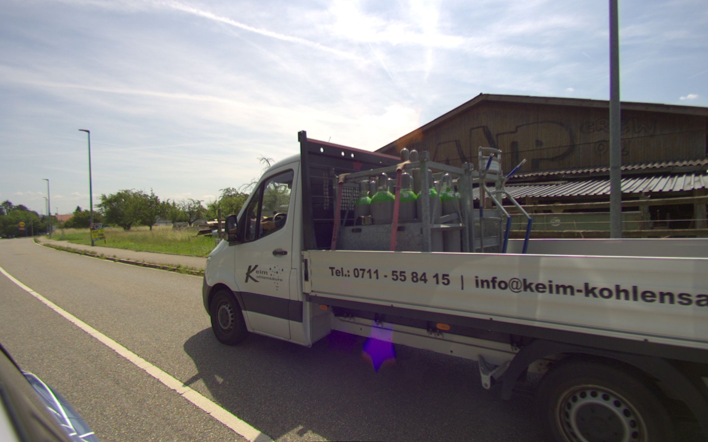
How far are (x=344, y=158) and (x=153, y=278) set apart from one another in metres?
9.75

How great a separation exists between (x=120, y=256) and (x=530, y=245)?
19934mm

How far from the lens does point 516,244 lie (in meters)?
2.49

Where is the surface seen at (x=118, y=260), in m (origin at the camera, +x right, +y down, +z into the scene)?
(-9.94, 1.74, 15.89)

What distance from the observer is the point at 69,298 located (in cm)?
793

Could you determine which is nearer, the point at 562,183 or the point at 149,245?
the point at 562,183

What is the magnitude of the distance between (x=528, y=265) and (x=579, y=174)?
114cm

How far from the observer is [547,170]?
236 cm

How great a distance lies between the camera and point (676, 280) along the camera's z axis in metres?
1.76

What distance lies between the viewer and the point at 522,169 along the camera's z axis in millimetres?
2757

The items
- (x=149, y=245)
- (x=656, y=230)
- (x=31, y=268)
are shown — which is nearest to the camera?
(x=656, y=230)

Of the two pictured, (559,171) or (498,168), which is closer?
(559,171)

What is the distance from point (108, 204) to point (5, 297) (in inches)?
2528

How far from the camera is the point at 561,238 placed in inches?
92.0

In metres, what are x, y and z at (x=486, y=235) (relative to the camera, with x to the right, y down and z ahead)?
(0.99, 0.11, 2.64)

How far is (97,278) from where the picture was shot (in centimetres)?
1102

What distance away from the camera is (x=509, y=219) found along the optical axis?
261 centimetres

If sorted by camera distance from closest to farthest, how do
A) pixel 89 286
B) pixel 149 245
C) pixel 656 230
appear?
pixel 656 230, pixel 89 286, pixel 149 245

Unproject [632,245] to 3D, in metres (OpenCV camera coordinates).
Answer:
(2.09, 0.18, 2.71)

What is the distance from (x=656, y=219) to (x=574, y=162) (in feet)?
2.57

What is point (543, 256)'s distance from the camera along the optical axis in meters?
2.40

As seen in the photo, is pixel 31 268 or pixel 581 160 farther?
pixel 31 268

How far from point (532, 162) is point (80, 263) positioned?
62.1ft
